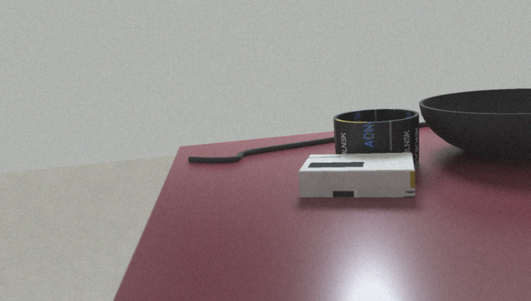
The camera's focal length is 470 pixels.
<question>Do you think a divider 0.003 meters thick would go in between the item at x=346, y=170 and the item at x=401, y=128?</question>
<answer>Yes</answer>
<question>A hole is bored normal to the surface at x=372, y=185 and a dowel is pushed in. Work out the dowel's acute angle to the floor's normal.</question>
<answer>90°</answer>
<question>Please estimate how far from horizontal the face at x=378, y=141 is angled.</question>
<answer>90°</answer>
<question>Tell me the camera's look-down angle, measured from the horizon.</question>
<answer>13°</answer>
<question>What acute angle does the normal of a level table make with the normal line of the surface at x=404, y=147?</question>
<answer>89°</answer>
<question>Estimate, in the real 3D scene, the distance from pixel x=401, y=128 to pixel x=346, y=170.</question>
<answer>0.075 meters</answer>
